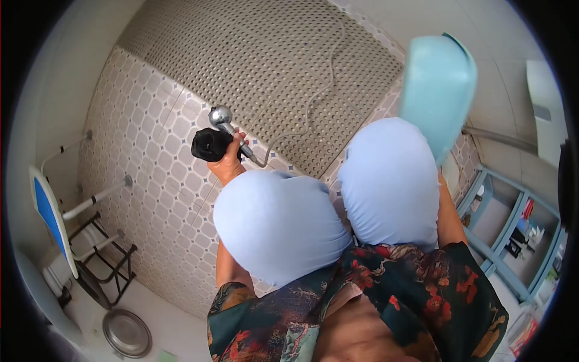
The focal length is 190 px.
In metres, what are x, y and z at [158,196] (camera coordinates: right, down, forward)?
(-0.550, 0.046, 0.640)

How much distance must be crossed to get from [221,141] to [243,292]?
0.28 metres

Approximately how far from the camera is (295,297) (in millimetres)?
199

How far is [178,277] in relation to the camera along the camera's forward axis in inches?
30.71

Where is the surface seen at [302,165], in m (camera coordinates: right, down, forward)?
(0.045, -0.066, 0.632)

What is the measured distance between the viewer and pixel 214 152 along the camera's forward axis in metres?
0.32

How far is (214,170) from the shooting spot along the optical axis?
35.9 centimetres

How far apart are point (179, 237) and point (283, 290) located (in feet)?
2.31

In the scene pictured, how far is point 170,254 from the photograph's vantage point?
73.1cm

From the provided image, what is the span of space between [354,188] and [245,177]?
12.8 centimetres

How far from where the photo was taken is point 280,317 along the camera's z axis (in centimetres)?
17.9

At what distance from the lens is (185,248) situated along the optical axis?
722 mm

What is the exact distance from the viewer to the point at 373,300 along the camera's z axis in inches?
6.16

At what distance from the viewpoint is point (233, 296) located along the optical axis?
273 millimetres

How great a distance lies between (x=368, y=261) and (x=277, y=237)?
15.9 cm

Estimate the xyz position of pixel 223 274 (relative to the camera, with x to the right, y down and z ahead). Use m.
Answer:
(-0.137, 0.185, 0.335)
